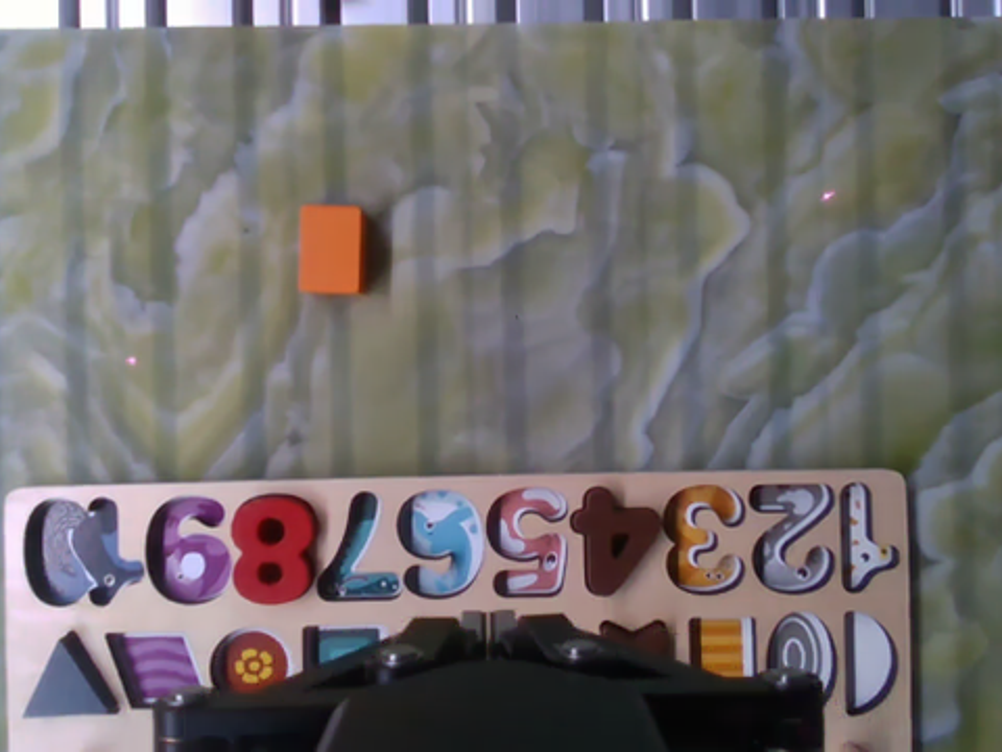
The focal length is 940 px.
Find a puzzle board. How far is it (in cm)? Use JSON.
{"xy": [201, 583], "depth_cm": 42.6}
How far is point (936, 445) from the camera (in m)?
0.43
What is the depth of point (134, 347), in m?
0.43
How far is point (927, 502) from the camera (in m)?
0.43
